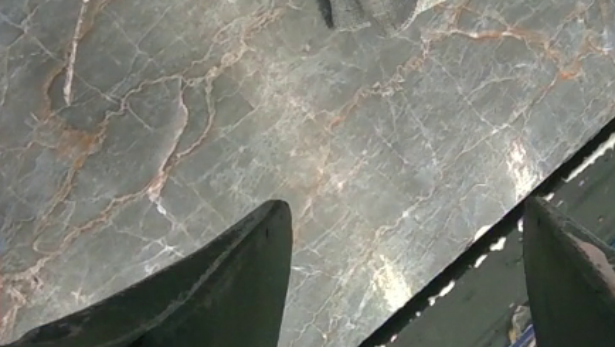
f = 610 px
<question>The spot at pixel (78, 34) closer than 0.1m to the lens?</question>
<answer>No</answer>
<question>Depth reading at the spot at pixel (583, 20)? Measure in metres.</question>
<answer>0.268m</answer>
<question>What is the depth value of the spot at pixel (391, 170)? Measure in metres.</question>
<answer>0.247m</answer>
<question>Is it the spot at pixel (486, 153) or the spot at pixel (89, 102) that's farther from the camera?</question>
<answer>The spot at pixel (486, 153)</answer>
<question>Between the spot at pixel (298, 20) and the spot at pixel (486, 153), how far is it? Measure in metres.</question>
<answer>0.107m</answer>
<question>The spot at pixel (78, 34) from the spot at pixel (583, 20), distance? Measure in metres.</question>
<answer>0.213m</answer>
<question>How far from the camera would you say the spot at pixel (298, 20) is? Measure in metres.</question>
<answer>0.214m</answer>
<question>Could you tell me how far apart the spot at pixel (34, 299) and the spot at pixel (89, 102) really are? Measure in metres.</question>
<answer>0.063m</answer>
